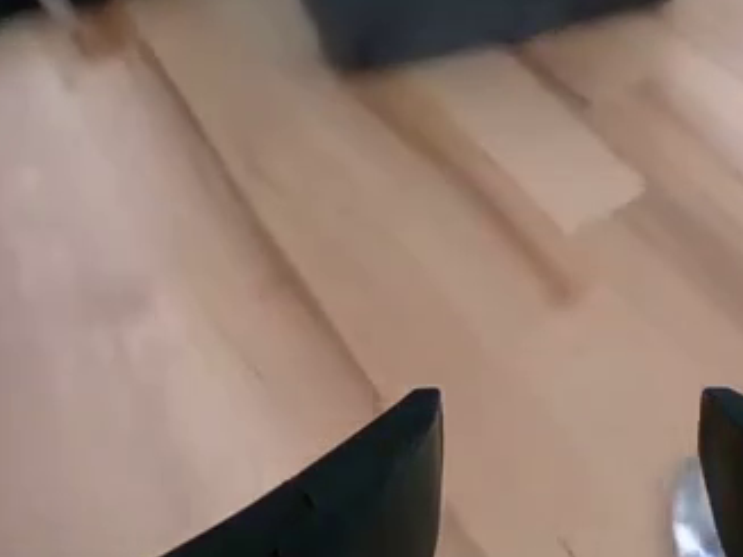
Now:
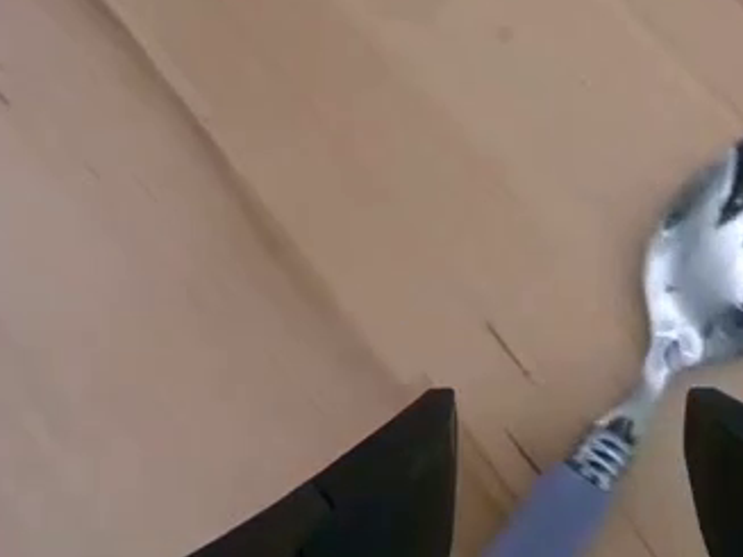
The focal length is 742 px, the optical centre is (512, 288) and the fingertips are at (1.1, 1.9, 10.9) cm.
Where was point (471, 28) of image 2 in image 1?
[557, 348]
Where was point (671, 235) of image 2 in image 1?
[688, 487]
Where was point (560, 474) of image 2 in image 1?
out of view
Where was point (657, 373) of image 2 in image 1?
out of view
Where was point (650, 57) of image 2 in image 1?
[678, 370]
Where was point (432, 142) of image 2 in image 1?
[530, 418]
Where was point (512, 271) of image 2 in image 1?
[581, 507]
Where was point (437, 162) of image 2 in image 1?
[532, 431]
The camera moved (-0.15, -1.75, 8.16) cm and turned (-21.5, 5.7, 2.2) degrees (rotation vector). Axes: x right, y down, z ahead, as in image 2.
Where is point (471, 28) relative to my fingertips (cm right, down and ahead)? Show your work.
Same point in image 1: (557, 348)
Lens distortion: small
Without the rotation = (557, 348) rotated by (21.5, -5.7, -2.2) degrees = (479, 62)
Parallax in y = 62 − 28 = 34 px
Pixels from centre = 62 − 288 = -226 px
Depth = (focal length × move down − pixels from centre × move ahead) ÷ parallax = (742 × (-1.75) − (-226) × 8.16) ÷ 34 = (-1298.5 − (-1844.16)) ÷ 34 = 545.66 ÷ 34 = 16.0 cm
Right of the camera = (x − centre x) × depth ÷ focal length = (471 − 512) × 16.0 ÷ 742 = -0.9 cm
Down from the camera = (y − centre y) × depth ÷ focal length = (28 − 288) × 16.0 ÷ 742 = -5.6 cm
From the fingertips = (right, down, depth) − fingertips = (-0.9, -5.6, 16.0) − (1.1, 1.9, 10.9) = (-2.0, -7.5, 5.1) cm
Would closing now pinch that exact spot? no
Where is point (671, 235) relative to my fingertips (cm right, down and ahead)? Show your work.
Same point in image 1: (688, 487)
Lens distortion: small
Without the rotation = (688, 487) rotated by (21.5, -5.7, -2.2) degrees = (609, 197)
Parallax in x = 609 − 671 = -62 px
Pixels from centre = 609 − 512 = 97 px
Depth = (focal length × move right − pixels from centre × move ahead) ÷ parallax = (742 × (-0.15) − 97 × 8.16) ÷ (-62) = (-111.3 − 791.52) ÷ (-62) = -902.82 ÷ (-62) = 14.6 cm
Right of the camera = (x − centre x) × depth ÷ focal length = (671 − 512) × 14.6 ÷ 742 = 3.1 cm
Down from the camera = (y − centre y) × depth ÷ focal length = (235 − 288) × 14.6 ÷ 742 = -1.0 cm
From the fingertips = (right, down, depth) − fingertips = (3.1, -1.0, 14.6) − (1.1, 1.9, 10.9) = (2.0, -2.9, 3.7) cm
Would closing now pinch that exact spot? no
